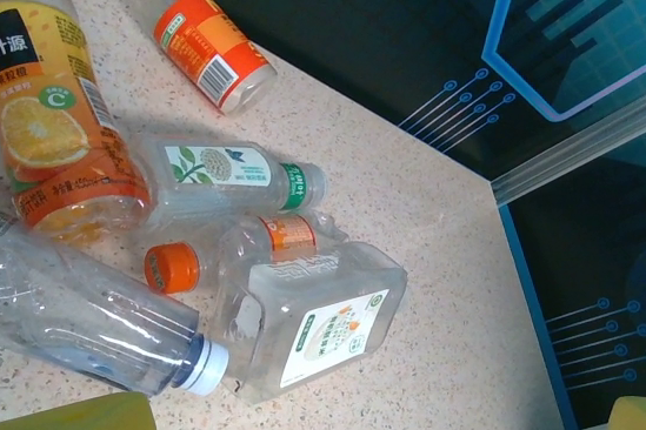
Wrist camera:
(1) Which direction, right or left, gets the green-capped bottle at pixel (226, 179) over to the orange juice bottle at pixel (55, 134)?
Solution: left
(2) Would the fingertips overshoot the level of the orange juice bottle at pixel (55, 134) were the gripper moved 3 inches forward along its axis?
Solution: no
